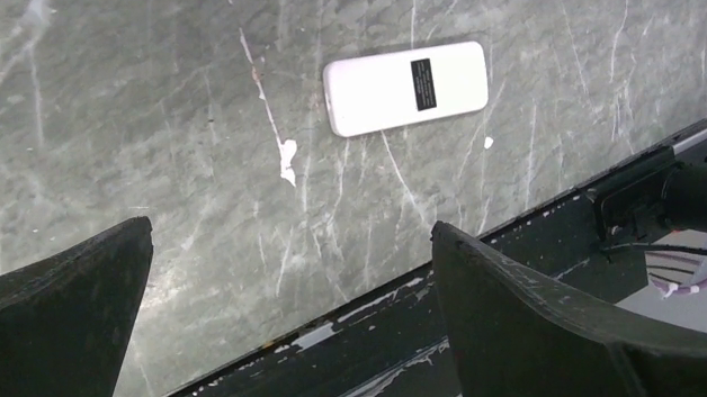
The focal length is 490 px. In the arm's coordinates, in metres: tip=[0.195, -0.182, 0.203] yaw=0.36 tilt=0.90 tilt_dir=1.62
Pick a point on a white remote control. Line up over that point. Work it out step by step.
White remote control: pixel (392, 90)
Where the gripper would land: (196, 185)
Error right in the picture ≈ 0.136 m
Error up in the picture ≈ 0.069 m
Picture right, in the arm's axes = (cos(yaw), sin(yaw)) = (cos(0.36), sin(0.36)) = (0.936, 0.352)
Picture up, in the arm's axes = (-sin(yaw), cos(yaw)) = (-0.352, 0.936)
Move = error right × picture right + error up × picture up = 0.136 × (0.936, 0.352) + 0.069 × (-0.352, 0.936) = (0.103, 0.112) m
New position = tip + move = (0.195, -0.182) + (0.103, 0.112) = (0.298, -0.070) m
Distance to move = √(0.103² + 0.112²) = 0.152 m
Lined up before the move (within 0.02 m)? 0.152 ≥ 0.02, so no
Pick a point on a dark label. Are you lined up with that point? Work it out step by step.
Dark label: pixel (424, 93)
Where the gripper would land: (196, 185)
Error right in the picture ≈ 0.163 m
Error up in the picture ≈ 0.068 m
Picture right, in the arm's axes = (cos(yaw), sin(yaw)) = (cos(0.36), sin(0.36)) = (0.936, 0.352)
Picture up, in the arm's axes = (-sin(yaw), cos(yaw)) = (-0.352, 0.936)
Move = error right × picture right + error up × picture up = 0.163 × (0.936, 0.352) + 0.068 × (-0.352, 0.936) = (0.129, 0.121) m
New position = tip + move = (0.195, -0.182) + (0.129, 0.121) = (0.324, -0.061) m
Distance to move = √(0.129² + 0.121²) = 0.177 m
Lined up (within 0.02 m)? 0.177 ≥ 0.02, so no
